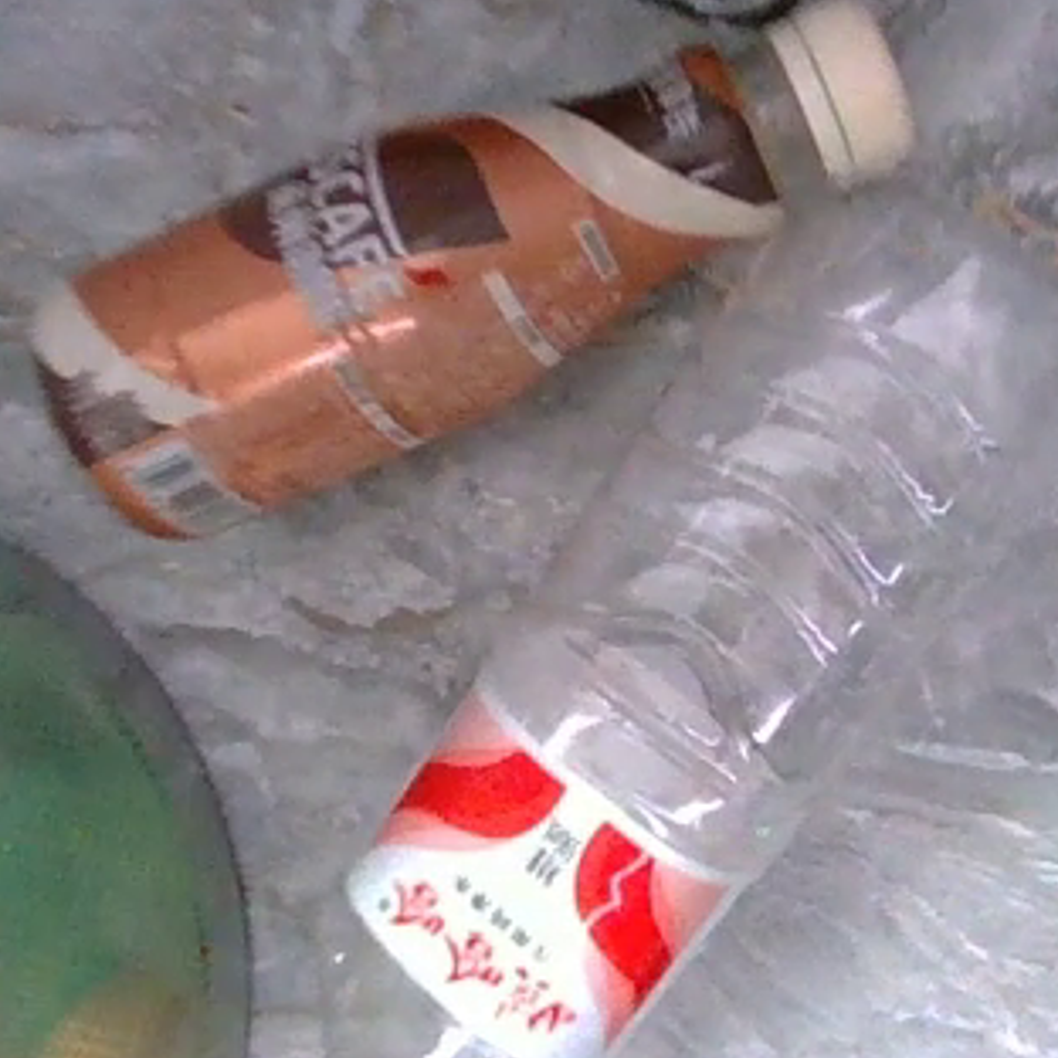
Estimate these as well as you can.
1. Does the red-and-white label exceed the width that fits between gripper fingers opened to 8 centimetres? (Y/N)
N
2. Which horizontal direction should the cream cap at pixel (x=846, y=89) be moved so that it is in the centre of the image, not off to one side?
left
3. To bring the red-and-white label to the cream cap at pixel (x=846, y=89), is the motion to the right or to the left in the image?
right
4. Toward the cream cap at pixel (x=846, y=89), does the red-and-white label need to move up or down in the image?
up
